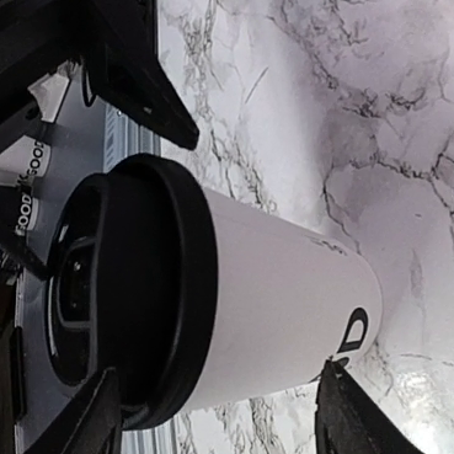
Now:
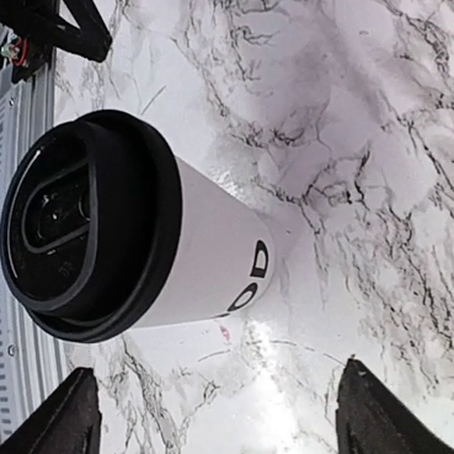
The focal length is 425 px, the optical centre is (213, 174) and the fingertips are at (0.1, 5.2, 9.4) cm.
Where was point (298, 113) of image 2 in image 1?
[415, 71]
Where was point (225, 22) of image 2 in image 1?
out of view
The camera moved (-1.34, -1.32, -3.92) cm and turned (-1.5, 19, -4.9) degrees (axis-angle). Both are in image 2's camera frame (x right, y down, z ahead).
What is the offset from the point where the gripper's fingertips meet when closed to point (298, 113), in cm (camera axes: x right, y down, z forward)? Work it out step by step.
Match in image 1: (415, 71)
Lens distortion: too large to triangulate
Depth by eye ≈ 24.2 cm
Right of the camera = (x - centre x) · depth / focal length = (298 - 213) · 24.2 / 425 = 4.8 cm
Down from the camera = (y - centre y) · depth / focal length = (113 - 174) · 24.2 / 425 = -3.5 cm
From the fingertips = (right, down, depth) - fingertips = (4.8, -3.5, 24.2) - (0.1, 5.2, 9.4) = (4.7, -8.7, 14.8) cm
Would closing now pinch that exact spot? no
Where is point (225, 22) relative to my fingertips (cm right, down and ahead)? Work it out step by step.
Match in image 1: out of view, so can't triangulate
Depth by eye ≈ 29.7 cm
Right of the camera ≈ 0.9 cm
Down from the camera ≈ -11.1 cm
From the fingertips = (right, down, depth) - fingertips = (0.9, -11.1, 29.7) - (0.1, 5.2, 9.4) = (0.8, -16.3, 20.3) cm
Would closing now pinch that exact spot? no
